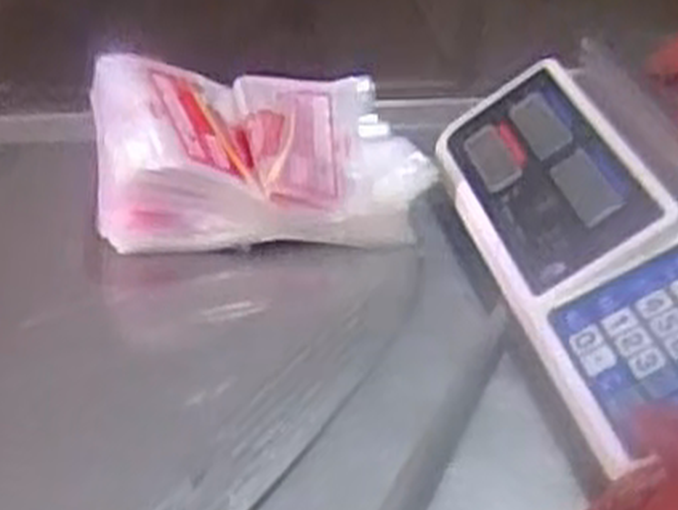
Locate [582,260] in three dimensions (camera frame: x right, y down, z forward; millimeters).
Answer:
(128, 3, 662)

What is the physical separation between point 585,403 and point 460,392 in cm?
9.8

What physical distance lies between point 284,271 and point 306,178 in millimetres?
61

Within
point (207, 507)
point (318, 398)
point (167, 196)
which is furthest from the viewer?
point (167, 196)

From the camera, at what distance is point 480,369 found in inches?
26.57

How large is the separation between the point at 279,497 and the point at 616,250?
22.4cm

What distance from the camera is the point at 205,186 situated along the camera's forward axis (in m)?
0.70

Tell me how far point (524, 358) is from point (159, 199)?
0.732 ft

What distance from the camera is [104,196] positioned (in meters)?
0.70

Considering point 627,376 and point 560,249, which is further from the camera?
point 560,249

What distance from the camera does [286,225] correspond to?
2.409 ft

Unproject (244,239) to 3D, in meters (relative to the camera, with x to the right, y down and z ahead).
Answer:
(-0.056, -0.009, 0.728)

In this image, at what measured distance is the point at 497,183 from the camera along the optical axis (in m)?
0.76

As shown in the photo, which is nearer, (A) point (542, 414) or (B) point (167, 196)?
(A) point (542, 414)

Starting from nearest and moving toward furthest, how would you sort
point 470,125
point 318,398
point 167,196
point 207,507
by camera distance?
point 207,507
point 318,398
point 167,196
point 470,125

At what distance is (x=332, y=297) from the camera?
2.419 feet

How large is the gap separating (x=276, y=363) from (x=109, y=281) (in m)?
0.12

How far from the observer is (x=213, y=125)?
29.71 inches

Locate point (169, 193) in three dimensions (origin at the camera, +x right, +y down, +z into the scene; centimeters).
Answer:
(-9.7, -3.5, 70.1)

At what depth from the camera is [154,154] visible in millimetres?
703

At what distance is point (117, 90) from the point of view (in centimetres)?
78.6
